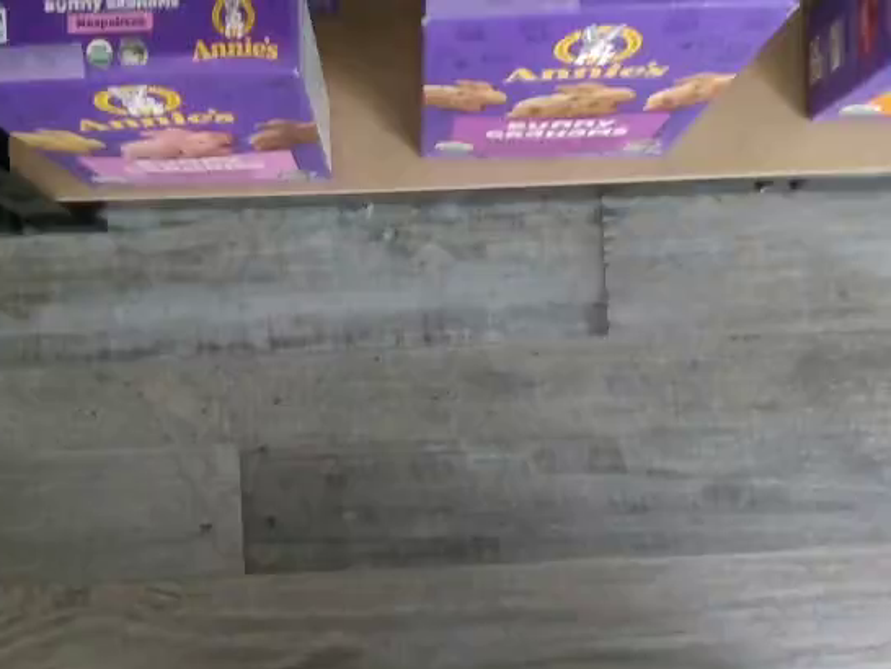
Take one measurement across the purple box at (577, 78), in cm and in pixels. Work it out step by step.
Physical size: about 13.4 cm
Endpoints: (425, 78), (731, 78)
Size in the image = 731 - 425 = 306 px
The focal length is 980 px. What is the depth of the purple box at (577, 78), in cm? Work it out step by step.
Distance = focal length * physical size / size in the image = 980 * 13.4 / 306 = 42.9 cm
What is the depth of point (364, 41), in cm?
56.7
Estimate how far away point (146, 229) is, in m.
0.64
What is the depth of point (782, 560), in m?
0.62
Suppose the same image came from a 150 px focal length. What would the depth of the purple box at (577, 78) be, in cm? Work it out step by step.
Distance = focal length * physical size / size in the image = 150 * 13.4 / 306 = 6.6 cm
